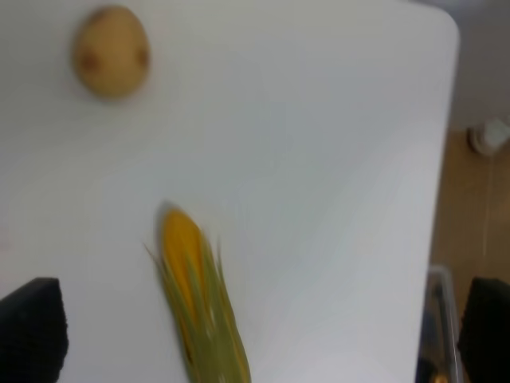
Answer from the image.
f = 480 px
Lining my fingers up with the corn takes a sideways move of 0.047 meters left.
Depth-wise, along the approach, the corn lies in front of the fingers by 0.229 meters.
